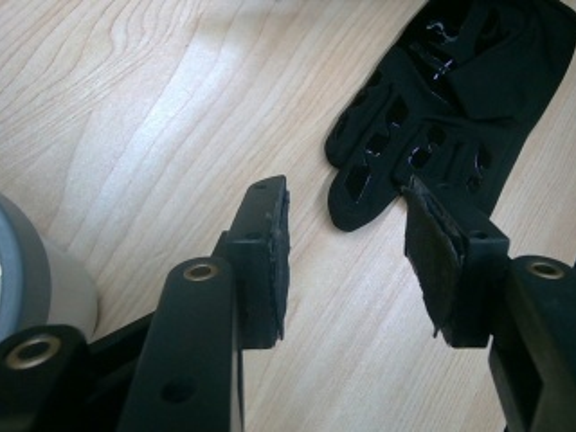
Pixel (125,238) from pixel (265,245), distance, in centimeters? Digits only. 12.7
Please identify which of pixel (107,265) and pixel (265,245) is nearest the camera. pixel (265,245)
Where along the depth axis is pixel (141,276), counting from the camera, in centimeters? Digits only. 18.3
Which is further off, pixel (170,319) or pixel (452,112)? pixel (452,112)
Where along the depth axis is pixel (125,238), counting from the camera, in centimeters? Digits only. 18.6
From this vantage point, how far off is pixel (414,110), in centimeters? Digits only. 21.0
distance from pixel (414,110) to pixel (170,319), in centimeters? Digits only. 18.6
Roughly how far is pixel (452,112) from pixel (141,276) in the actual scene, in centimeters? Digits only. 18.5
